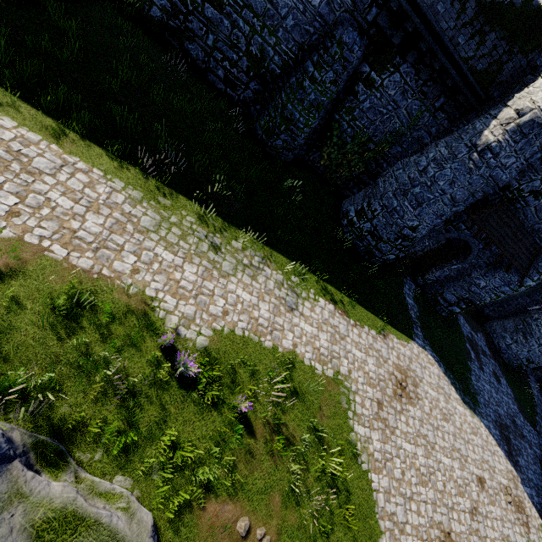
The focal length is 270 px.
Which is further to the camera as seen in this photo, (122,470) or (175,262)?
(175,262)

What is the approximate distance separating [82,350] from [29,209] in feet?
11.8

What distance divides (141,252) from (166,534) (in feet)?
20.6

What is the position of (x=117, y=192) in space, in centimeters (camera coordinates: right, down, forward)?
(-446, -228, 787)

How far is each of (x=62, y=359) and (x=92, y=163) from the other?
5512 mm

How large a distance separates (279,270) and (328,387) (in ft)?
14.9

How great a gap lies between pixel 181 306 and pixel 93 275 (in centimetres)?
223

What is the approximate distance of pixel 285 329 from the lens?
9.45 meters

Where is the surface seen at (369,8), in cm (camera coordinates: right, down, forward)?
(396, -1053, 1089)

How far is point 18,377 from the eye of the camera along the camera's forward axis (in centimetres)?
470

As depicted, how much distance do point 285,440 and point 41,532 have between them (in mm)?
5453

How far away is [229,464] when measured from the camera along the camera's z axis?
21.4 ft

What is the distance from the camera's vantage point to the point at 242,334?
27.3 feet

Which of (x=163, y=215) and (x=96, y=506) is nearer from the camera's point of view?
(x=96, y=506)

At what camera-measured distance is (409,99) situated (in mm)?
13070

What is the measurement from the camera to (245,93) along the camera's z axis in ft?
46.0

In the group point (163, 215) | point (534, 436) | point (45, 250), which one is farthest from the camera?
point (534, 436)

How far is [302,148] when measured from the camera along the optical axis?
15250 mm

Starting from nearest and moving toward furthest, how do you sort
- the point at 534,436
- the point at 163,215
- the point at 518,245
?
the point at 163,215, the point at 518,245, the point at 534,436

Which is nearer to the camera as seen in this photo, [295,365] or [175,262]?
[175,262]

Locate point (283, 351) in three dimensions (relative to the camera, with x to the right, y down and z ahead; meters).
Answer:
(0.41, 2.64, 8.95)

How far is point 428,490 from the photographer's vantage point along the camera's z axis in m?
10.2

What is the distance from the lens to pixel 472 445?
1345cm
